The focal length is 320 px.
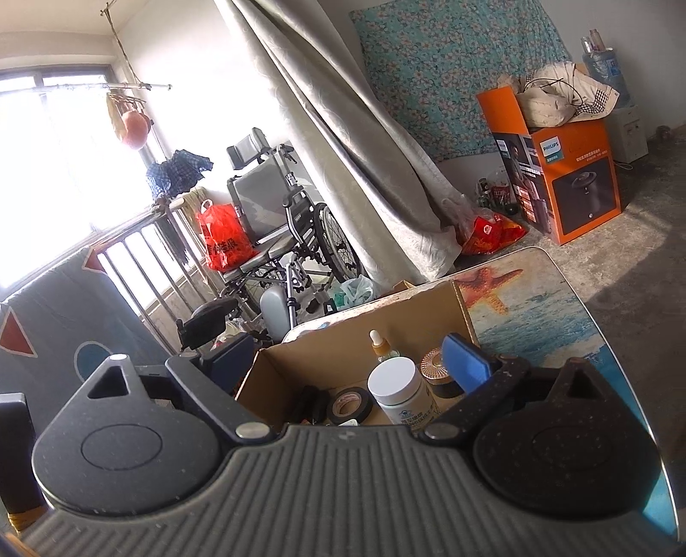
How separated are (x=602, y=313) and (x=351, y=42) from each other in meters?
1.912

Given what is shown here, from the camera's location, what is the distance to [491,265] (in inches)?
23.06

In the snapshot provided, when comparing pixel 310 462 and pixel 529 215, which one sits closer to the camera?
pixel 310 462

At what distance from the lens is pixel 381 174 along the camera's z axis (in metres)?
1.315

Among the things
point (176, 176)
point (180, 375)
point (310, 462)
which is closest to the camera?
point (310, 462)

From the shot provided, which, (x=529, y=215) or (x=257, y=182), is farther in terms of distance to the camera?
(x=257, y=182)

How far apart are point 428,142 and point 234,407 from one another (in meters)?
2.022

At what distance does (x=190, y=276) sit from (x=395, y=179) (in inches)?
54.85

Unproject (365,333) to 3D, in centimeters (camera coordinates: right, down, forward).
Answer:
(2.5, 9.9, 44.3)

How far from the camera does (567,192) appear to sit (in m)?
1.148

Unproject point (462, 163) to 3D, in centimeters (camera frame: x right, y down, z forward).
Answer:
(72.4, -62.3, 186.8)

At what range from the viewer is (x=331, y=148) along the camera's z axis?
1.315 m

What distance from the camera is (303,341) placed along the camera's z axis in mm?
464

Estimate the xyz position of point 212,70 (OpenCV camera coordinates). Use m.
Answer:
(-0.884, -1.268, 1.702)

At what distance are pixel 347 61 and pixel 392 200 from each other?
0.642 m

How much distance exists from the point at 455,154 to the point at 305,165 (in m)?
1.023

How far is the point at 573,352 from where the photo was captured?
1.047 ft

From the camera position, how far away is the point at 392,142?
4.314 feet

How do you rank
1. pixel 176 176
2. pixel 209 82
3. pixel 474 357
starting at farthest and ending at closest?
pixel 209 82, pixel 176 176, pixel 474 357

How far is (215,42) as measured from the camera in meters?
1.604

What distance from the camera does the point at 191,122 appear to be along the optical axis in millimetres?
1888

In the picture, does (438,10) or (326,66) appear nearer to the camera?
(326,66)

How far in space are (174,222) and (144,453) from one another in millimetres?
2110
